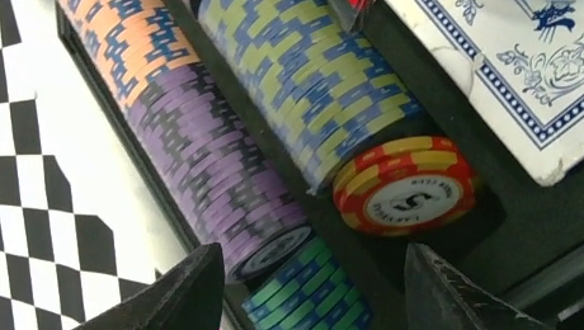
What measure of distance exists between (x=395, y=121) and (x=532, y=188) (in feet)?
0.119

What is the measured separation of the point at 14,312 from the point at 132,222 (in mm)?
252

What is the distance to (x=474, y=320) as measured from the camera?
88mm

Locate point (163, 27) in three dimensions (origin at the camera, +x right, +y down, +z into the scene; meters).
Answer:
(-0.044, -0.048, 0.195)

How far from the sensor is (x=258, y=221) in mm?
166

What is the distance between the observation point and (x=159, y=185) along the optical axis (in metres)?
0.217

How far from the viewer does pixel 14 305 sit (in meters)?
0.425

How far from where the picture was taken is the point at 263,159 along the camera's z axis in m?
0.176

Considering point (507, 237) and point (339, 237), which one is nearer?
point (507, 237)

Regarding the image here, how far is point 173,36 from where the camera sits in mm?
194

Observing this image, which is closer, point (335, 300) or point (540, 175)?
point (540, 175)

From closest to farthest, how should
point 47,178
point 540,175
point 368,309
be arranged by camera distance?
point 540,175, point 368,309, point 47,178

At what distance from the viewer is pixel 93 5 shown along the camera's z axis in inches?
7.96

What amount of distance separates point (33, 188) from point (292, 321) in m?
0.286

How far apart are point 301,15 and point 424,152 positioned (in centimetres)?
4.9

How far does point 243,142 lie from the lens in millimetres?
178

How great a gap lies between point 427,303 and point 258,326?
0.070 m

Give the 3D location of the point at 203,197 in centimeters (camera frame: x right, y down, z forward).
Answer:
(-2.7, 1.0, 17.4)

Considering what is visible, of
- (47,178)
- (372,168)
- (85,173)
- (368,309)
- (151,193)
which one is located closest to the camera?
(372,168)

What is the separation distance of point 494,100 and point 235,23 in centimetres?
7.4

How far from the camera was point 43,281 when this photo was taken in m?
0.391

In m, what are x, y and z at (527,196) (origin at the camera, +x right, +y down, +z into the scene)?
(0.056, 0.007, 0.126)

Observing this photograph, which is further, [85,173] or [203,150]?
[85,173]
